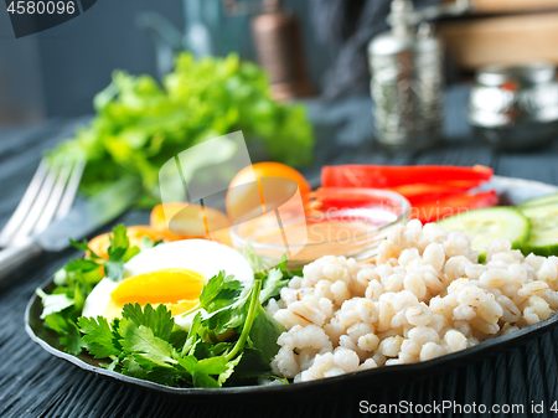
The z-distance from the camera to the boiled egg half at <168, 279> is 312 millimetres.
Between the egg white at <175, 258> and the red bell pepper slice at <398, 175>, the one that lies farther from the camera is the red bell pepper slice.
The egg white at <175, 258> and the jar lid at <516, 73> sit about 267 millimetres from each other.
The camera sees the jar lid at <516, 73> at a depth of 503 millimetres.
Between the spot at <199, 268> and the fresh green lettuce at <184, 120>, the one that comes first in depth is the spot at <199, 268>.
